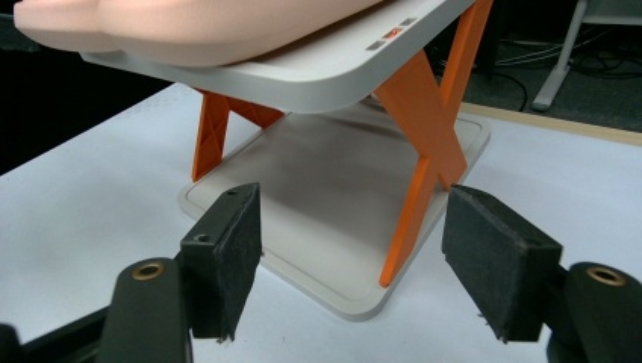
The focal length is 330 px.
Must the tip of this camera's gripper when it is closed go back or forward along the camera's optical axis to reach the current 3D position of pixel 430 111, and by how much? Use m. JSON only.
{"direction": "forward", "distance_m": 0.071}

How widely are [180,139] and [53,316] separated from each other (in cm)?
25.1

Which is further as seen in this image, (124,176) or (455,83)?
(124,176)

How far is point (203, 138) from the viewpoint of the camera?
1.145 feet

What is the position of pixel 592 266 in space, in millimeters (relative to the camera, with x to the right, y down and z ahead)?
(53, 17, 64)

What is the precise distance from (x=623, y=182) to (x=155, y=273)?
358 mm

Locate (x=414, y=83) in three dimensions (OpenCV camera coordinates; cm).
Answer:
(4.6, -4.8, 16.1)

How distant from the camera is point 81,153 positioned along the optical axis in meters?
0.474

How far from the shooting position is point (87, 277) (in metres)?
0.298

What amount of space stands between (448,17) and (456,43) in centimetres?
4.3

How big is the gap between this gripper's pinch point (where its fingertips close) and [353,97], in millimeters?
36

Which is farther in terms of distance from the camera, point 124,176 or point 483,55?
point 483,55

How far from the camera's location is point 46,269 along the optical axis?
1.031 ft

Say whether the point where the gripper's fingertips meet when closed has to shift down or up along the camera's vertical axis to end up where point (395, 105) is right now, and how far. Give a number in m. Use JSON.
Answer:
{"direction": "up", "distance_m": 0.042}

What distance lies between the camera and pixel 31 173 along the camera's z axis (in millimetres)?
456

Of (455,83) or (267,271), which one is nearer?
(455,83)

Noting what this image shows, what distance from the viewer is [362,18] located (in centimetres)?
15.6

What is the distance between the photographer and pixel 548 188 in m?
0.284

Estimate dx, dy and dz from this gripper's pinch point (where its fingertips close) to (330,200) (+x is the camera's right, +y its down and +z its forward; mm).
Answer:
(1, 11, 192)

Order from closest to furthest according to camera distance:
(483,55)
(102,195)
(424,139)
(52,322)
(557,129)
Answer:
1. (424,139)
2. (52,322)
3. (557,129)
4. (102,195)
5. (483,55)

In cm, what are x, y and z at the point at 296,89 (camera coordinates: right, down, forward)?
(-0.8, -3.2, 11.4)

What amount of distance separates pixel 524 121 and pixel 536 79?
63.54 inches

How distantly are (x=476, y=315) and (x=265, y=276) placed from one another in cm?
15.6

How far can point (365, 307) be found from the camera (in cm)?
22.2

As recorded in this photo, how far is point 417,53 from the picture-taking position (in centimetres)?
15.4

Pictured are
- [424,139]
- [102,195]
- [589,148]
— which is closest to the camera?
[424,139]

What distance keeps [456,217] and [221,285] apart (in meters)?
0.065
